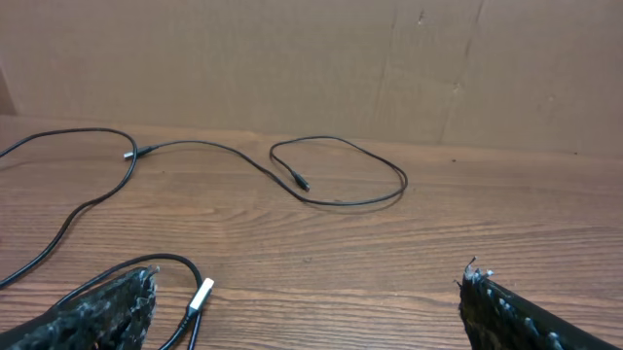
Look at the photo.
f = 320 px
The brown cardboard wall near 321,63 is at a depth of 565 mm.
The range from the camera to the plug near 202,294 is 265 mm.
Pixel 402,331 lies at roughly 273 mm from the camera.
